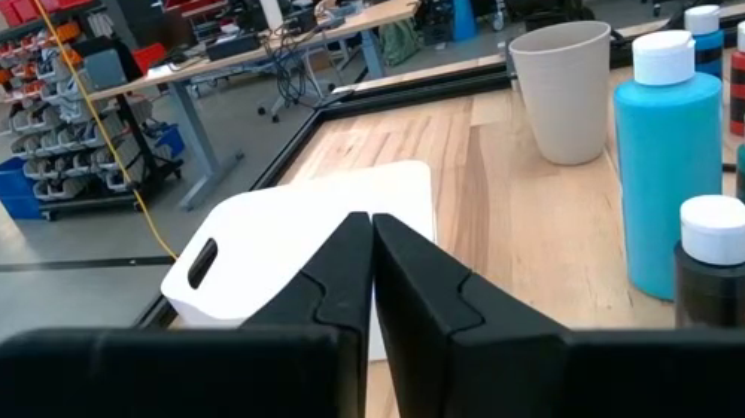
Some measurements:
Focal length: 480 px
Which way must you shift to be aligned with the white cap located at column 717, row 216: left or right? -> Pretty sure it's right.
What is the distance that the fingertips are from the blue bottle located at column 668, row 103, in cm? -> About 22 centimetres straight-line.
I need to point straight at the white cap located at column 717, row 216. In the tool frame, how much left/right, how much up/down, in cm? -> Go 16 centimetres right and 4 centimetres down.
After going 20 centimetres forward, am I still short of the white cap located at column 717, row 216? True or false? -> False.
